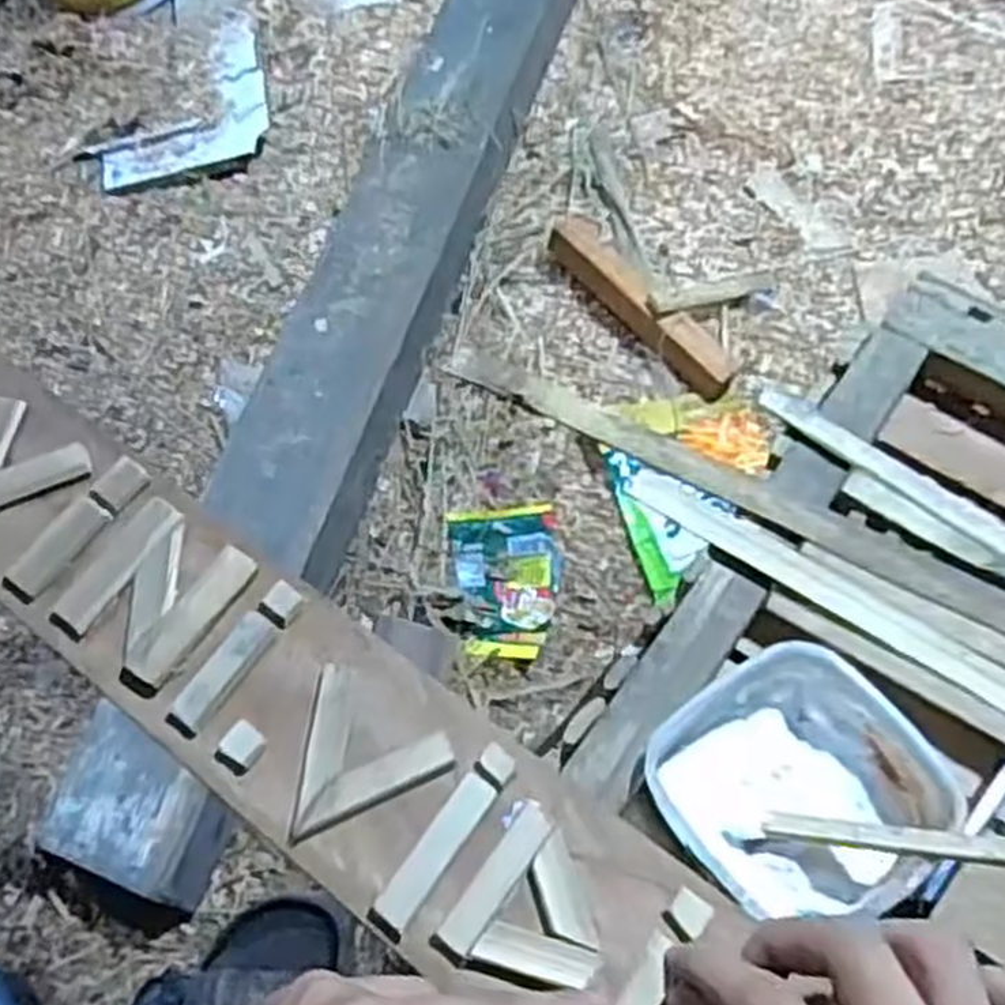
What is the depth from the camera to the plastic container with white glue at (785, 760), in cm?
40.4
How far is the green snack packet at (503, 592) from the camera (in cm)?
84.8
